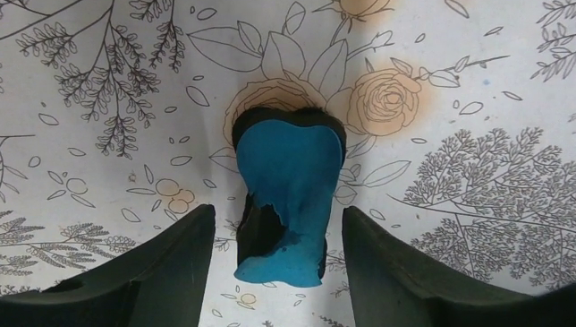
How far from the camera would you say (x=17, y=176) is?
151 mm

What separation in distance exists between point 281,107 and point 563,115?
0.107 m

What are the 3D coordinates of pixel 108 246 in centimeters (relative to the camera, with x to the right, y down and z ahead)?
(-8.0, 3.7, 17.0)

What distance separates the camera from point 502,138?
15.0cm

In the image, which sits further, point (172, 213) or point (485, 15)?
point (172, 213)

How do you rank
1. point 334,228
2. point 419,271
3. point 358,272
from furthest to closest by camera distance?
1. point 334,228
2. point 358,272
3. point 419,271

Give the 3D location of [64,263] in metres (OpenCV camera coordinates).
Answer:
(-0.102, 0.046, 0.174)

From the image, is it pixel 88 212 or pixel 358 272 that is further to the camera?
pixel 88 212

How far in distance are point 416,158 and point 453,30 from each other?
0.162ft

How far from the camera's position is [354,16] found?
126mm

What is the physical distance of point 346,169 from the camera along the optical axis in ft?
0.507

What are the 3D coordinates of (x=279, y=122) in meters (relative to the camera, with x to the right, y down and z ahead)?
(-0.003, -0.013, 0.123)

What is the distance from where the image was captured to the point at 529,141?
5.94 inches

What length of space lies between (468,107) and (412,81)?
25 mm

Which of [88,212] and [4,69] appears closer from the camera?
[4,69]

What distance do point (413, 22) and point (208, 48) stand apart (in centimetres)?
6.9

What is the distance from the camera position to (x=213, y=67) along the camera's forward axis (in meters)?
0.132

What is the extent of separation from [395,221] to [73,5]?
14.6cm

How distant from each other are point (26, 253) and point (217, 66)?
12.5cm

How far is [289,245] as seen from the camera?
0.135 m

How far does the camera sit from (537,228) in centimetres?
17.3

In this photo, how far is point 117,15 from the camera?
0.403 ft

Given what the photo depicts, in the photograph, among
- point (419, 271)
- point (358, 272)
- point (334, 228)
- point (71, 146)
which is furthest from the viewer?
point (334, 228)
